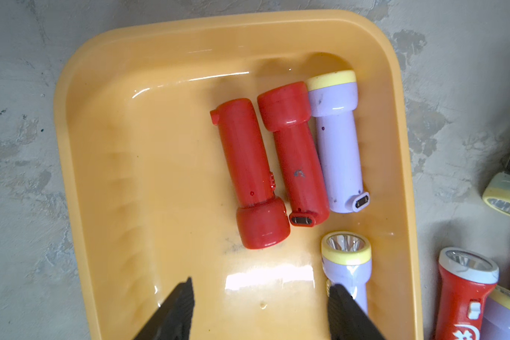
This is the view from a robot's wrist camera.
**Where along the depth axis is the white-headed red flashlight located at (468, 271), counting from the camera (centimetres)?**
25.6

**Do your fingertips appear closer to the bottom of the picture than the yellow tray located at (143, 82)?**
yes

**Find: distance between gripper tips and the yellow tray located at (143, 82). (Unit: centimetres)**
20.7

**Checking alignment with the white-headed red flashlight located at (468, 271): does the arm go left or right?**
right

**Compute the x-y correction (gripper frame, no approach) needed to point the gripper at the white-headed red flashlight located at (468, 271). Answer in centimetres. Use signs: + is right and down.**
20.8, 12.5

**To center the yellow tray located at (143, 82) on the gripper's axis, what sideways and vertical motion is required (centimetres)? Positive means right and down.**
-10.9, -4.1

